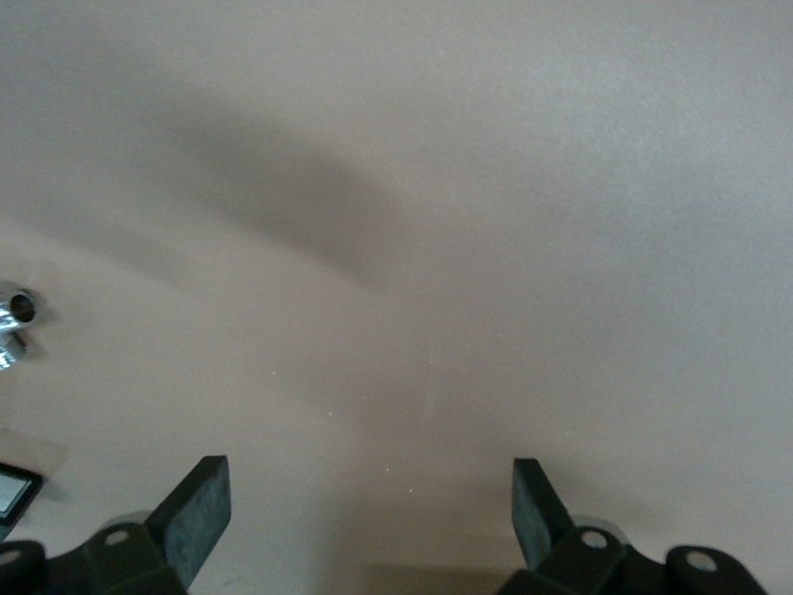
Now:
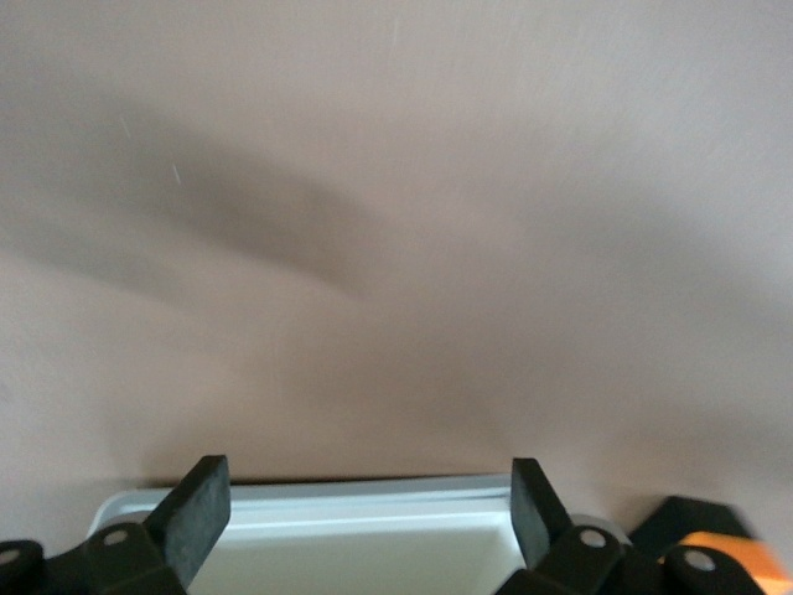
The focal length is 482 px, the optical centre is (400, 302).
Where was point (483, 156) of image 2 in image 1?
[610, 486]
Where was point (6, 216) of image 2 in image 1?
[298, 507]
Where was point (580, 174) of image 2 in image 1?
[674, 494]
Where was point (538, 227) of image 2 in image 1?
[641, 519]
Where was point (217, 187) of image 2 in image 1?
[433, 498]
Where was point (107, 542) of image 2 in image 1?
on the gripper
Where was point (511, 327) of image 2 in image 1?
hidden
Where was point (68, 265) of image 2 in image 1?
[325, 530]
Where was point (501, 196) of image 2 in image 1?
[618, 504]
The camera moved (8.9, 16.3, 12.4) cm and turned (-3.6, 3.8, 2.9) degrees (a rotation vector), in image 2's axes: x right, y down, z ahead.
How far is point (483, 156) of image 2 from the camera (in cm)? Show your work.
Match in image 1: (610, 486)
Lens distortion: small
With the camera's turn undone = (610, 486) rotated by (3.6, -3.8, -2.9) degrees = (577, 438)
Shift in y = 438 - 156 = 282 px
Pixels from centre = 438 - 302 = 136 px
Depth = (focal length * move down - pixels from centre * move ahead) / shift = (482 * 16.3 - 136 * 12.4) / 282 = (7856.6 - 1686.4) / 282 = 6170.2 / 282 = 21.9 cm
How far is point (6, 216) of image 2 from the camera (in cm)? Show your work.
Match in image 1: (298, 507)
Lens distortion: small
With the camera's turn undone = (298, 507) rotated by (3.6, -3.8, -2.9) degrees = (277, 481)
Shift in x = 277 - 6 = 271 px
Pixels from centre = 277 - 400 = -123 px
Depth = (focal length * move right - pixels from centre * move ahead) / shift = (482 * 8.9 - (-123) * 12.4) / 271 = (4289.8 - (-1525.2)) / 271 = 5815 / 271 = 21.5 cm
